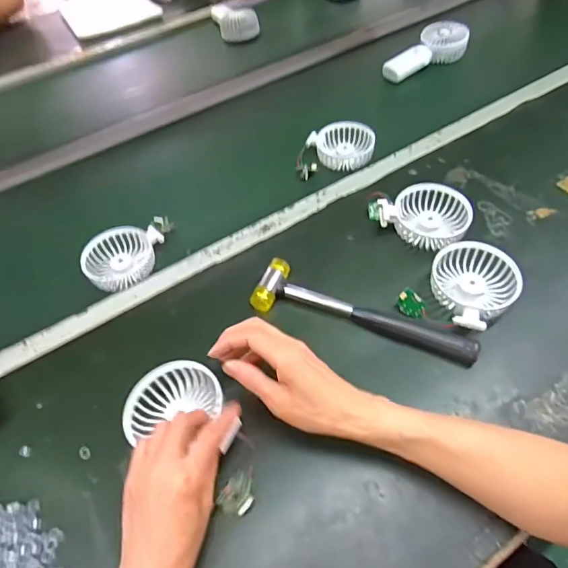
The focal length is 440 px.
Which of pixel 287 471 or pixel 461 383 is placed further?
pixel 461 383

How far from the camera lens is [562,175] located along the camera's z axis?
1.932 ft

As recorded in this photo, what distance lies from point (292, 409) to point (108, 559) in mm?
193

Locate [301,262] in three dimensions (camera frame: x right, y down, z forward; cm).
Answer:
(2.2, -2.6, 53.5)

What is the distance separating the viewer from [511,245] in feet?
1.75

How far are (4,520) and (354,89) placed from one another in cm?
83.1

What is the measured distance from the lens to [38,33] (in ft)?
4.00

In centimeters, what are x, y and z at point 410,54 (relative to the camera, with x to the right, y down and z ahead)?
(23.9, -43.5, 82.9)

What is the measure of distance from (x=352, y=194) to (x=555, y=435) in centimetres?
36.5

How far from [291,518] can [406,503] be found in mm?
99

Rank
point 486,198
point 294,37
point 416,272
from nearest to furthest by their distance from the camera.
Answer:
point 416,272 → point 486,198 → point 294,37

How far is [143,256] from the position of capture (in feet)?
1.88

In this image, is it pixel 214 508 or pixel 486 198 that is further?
pixel 486 198

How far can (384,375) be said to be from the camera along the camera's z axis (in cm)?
44.9

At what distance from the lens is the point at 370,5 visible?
1.25 m

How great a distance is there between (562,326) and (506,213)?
16.6cm

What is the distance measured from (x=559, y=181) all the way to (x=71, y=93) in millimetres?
1060

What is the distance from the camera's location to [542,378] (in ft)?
1.41

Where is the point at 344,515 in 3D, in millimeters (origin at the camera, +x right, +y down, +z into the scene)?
(51, 194, 366)

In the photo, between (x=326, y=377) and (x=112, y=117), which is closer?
(x=326, y=377)

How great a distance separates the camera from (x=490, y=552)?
0.35 meters

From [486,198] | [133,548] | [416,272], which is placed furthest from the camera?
[486,198]

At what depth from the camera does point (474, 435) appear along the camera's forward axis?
0.35 meters
